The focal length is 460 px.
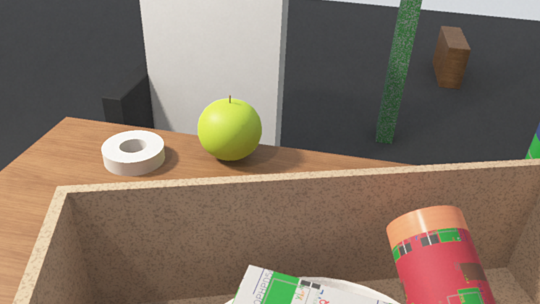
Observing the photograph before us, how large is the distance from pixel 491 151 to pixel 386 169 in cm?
221.6

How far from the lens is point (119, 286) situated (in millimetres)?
365

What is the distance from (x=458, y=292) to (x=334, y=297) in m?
0.076

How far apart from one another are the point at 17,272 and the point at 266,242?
8.82 inches

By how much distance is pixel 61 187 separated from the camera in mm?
314

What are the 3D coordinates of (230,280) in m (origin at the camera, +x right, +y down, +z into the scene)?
(-0.032, 0.106, 0.380)

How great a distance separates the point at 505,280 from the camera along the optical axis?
413 millimetres

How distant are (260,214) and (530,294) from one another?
250mm

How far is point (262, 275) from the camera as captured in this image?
9.95 inches

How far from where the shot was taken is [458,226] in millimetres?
284

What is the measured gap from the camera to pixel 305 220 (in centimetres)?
35.6

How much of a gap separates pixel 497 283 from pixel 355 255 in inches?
5.42

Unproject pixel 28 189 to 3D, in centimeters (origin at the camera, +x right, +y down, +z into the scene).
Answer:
(-26.0, 4.0, 50.2)

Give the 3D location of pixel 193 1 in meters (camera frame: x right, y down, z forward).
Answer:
(-0.247, -0.486, 1.507)

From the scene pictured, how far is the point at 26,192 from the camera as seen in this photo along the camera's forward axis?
1.630 feet

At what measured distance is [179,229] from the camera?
34.2 cm

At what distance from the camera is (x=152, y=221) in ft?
1.097
